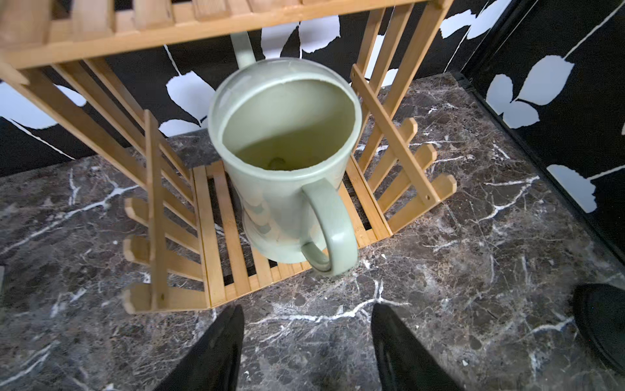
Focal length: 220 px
forward fingertip travel left to the orange-brown bamboo shelf rack located at (48,46) (cm):
6
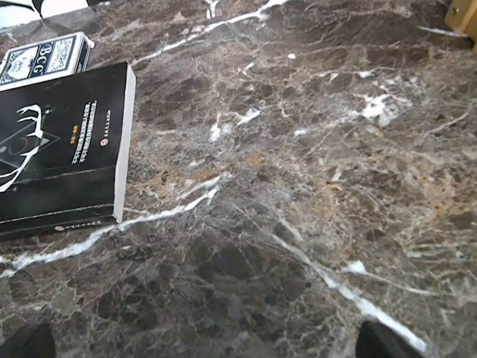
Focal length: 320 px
forward fingertip travel left to the whole book located at (17,162) (cm):
16
